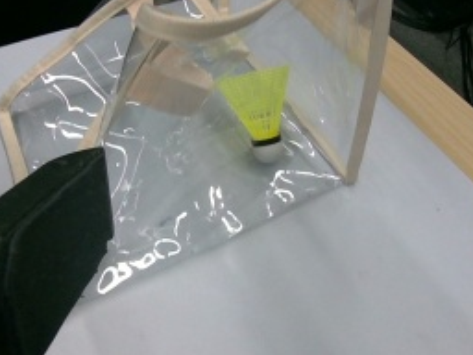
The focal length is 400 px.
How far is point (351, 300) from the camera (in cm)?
28.8
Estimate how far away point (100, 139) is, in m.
0.256
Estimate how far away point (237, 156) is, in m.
0.357
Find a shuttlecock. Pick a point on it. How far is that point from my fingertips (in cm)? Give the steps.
Where the fingertips would meet: at (293, 163), depth ≈ 11.2 cm
Shuttlecock: at (259, 108), depth ≈ 33.0 cm
Ahead = object depth - fingertip depth = 33.0 - 11.2 = 21.8 cm
Right of the fingertips ≈ -1.1 cm
Down from the fingertips ≈ -3.3 cm
Distance = √(ahead² + right² + down²) = √(21.8² + (-1.1)² + (-3.3)²) = 22.1 cm
